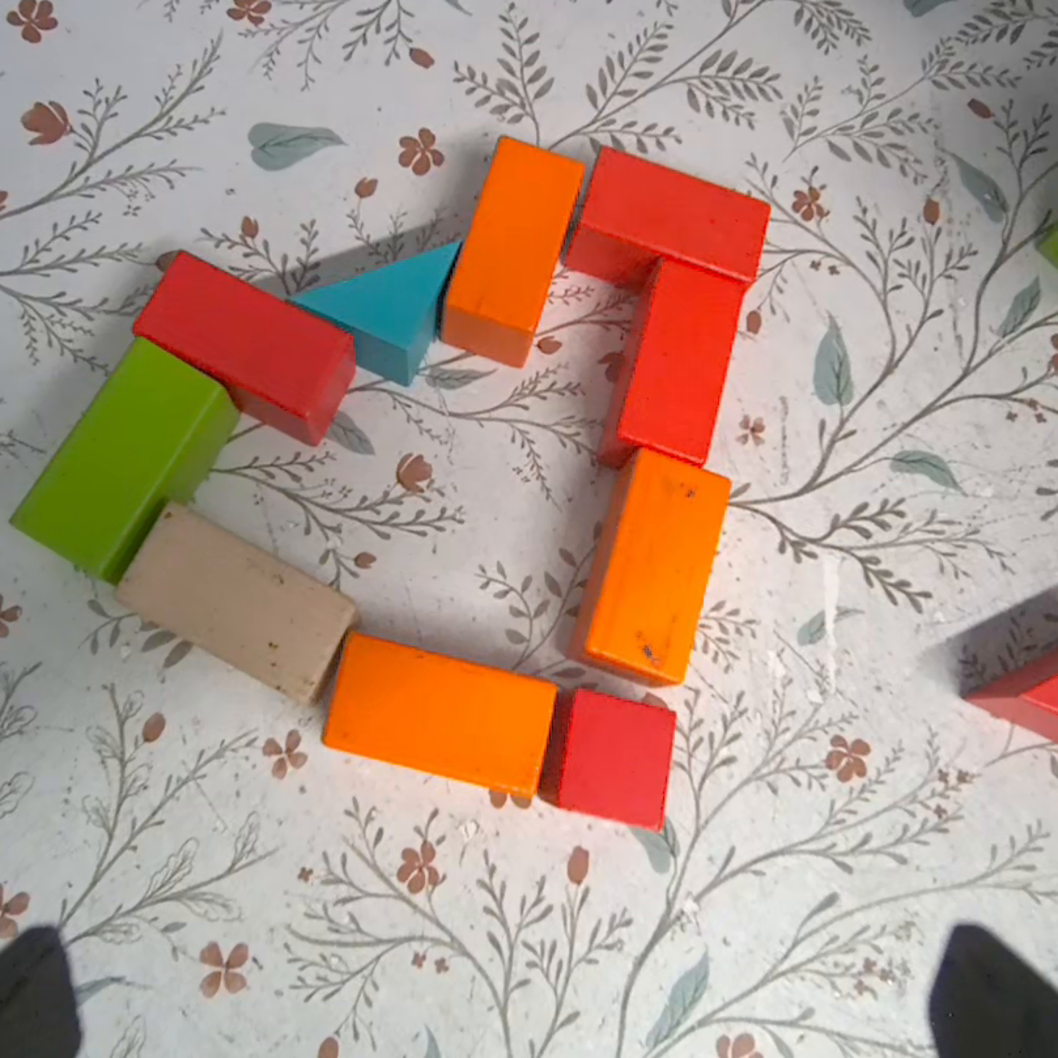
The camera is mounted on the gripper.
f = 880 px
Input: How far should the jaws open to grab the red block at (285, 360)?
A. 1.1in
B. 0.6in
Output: A. 1.1in
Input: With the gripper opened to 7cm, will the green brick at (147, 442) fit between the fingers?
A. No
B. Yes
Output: B. Yes
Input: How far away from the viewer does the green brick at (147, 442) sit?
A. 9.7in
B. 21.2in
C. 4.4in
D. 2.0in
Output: A. 9.7in
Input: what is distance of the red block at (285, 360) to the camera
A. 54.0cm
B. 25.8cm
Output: B. 25.8cm
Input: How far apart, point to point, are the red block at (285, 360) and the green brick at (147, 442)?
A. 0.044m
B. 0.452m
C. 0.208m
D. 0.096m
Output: A. 0.044m
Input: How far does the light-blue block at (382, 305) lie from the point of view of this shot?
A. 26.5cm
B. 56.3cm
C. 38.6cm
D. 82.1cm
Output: A. 26.5cm
